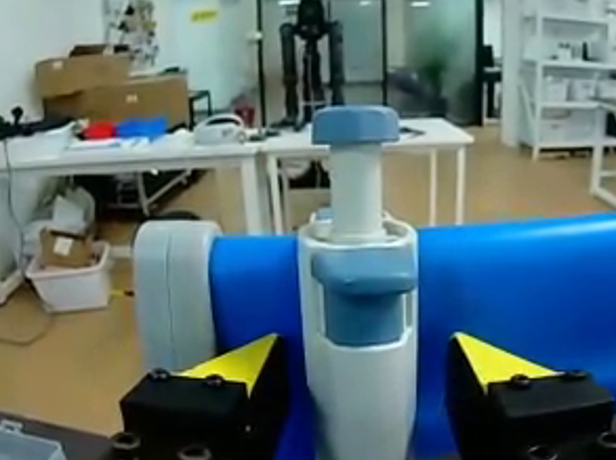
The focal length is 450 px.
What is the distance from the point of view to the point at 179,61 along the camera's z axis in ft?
18.115

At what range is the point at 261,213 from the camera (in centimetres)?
177.9

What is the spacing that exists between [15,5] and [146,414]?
323.3 centimetres

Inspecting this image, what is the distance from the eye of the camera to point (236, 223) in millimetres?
2940

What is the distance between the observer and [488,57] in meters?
5.220

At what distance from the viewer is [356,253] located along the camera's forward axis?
82 millimetres

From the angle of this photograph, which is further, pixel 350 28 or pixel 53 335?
pixel 350 28

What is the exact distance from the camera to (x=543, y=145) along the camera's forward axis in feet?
12.861

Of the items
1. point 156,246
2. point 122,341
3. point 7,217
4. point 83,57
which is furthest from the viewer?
point 83,57

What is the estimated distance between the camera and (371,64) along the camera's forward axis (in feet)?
17.710

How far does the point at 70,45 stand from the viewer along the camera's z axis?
9.745 ft

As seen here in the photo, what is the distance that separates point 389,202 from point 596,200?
5.112 feet

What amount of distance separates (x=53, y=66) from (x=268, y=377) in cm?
303.0

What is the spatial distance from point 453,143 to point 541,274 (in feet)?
5.035

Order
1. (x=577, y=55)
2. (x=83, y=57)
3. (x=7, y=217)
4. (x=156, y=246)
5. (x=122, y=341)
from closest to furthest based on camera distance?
1. (x=156, y=246)
2. (x=122, y=341)
3. (x=7, y=217)
4. (x=83, y=57)
5. (x=577, y=55)

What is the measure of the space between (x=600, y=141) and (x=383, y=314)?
357.0 centimetres

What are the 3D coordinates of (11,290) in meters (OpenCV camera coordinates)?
(-1.652, 0.388, 2.074)

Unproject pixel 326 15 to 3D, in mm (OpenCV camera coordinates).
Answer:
(104, -1455, 2800)

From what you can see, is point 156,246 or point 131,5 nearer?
point 156,246

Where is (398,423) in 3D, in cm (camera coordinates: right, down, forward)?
(1.9, 4.4, 9.2)

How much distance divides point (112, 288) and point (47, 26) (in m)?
2.023

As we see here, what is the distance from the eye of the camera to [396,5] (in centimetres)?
507.6

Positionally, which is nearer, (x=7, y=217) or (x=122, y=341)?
(x=122, y=341)
